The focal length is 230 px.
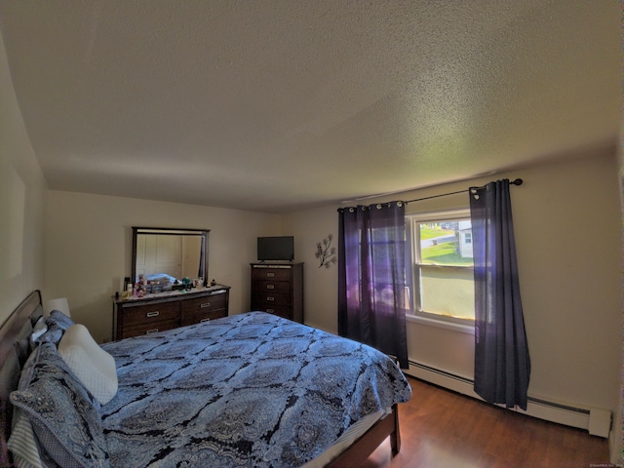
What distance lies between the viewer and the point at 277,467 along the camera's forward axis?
3.47 ft

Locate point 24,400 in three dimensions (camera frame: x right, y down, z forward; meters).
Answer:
(-0.96, 0.56, 0.78)

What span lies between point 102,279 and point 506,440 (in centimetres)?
461

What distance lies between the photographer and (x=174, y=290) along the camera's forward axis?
3547 millimetres

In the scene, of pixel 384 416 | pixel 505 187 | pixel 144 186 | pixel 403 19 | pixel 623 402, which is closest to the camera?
pixel 403 19

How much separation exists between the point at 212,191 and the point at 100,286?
1.95 metres

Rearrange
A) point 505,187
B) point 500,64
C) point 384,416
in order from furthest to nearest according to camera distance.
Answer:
point 505,187 > point 384,416 > point 500,64

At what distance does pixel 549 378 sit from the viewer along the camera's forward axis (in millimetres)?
2047

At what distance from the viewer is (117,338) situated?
2836 millimetres

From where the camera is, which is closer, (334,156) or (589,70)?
(589,70)

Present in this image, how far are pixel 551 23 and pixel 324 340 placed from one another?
7.23 feet

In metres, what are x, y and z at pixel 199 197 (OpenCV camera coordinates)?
(-1.60, -0.52, 3.32)

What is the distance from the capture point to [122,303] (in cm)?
284

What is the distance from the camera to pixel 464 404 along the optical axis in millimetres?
2340

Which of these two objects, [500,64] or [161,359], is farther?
[161,359]

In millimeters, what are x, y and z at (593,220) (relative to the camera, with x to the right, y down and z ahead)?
(2292, -107, 1906)

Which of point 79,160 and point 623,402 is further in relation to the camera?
point 79,160

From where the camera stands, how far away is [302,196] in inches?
128

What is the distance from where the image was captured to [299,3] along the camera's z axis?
66cm

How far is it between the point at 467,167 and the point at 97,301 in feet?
15.0

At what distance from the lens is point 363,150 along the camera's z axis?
171 centimetres

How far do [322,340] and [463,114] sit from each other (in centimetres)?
194

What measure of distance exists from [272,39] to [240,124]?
0.60 metres
